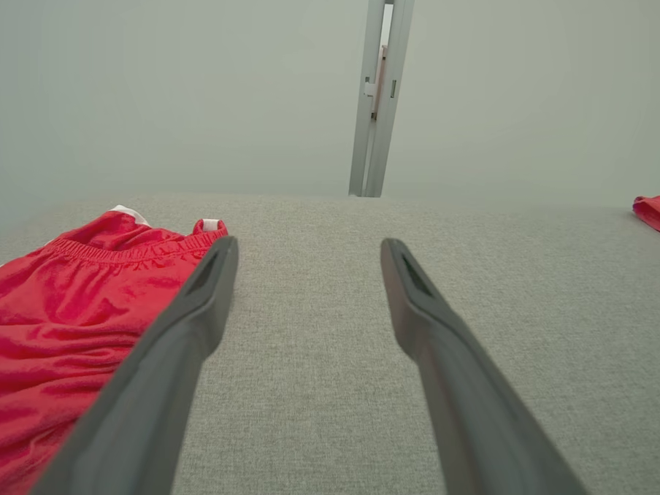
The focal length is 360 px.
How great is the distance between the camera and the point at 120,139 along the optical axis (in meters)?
0.724

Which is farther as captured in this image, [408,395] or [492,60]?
[492,60]

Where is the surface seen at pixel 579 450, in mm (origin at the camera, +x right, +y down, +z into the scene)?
(150, 122, 226)

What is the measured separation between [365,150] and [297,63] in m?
0.239

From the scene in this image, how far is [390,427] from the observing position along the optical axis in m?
0.224

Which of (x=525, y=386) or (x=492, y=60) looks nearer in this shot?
(x=525, y=386)

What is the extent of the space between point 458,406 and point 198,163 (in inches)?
31.77

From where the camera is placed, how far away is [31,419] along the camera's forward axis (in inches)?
6.69

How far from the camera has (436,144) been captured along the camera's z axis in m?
0.813

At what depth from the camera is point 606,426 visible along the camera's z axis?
0.240 metres

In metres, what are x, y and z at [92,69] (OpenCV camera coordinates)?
(-0.474, -0.357, 0.648)

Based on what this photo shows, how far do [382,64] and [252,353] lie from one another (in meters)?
0.667

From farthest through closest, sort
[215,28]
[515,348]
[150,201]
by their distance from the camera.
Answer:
[215,28] > [150,201] > [515,348]

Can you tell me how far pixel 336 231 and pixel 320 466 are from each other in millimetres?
251

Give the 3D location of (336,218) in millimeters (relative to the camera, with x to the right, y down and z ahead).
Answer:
(8, -36, 439)

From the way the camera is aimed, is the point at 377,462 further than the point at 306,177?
No

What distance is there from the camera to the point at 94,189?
76.9 cm

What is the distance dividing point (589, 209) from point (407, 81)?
16.03 inches

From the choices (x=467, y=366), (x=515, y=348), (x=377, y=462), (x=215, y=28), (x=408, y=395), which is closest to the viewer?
(x=467, y=366)

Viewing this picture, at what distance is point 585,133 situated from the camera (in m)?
0.846

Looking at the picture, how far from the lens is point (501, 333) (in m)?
0.294

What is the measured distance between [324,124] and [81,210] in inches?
19.98

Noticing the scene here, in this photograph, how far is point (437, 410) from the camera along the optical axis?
0.072 meters
